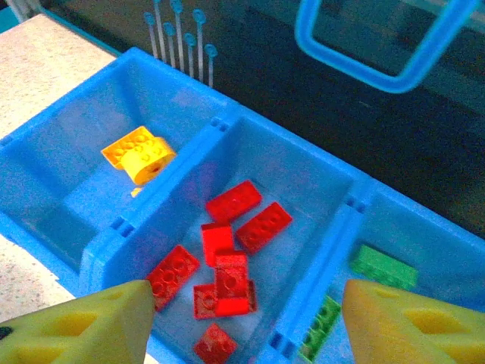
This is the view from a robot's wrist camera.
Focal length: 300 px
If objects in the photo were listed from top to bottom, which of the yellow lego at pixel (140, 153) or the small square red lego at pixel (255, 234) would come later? the small square red lego
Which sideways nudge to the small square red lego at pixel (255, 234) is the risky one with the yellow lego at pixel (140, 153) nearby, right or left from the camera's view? left
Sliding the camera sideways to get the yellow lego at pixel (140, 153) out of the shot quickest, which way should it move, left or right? right
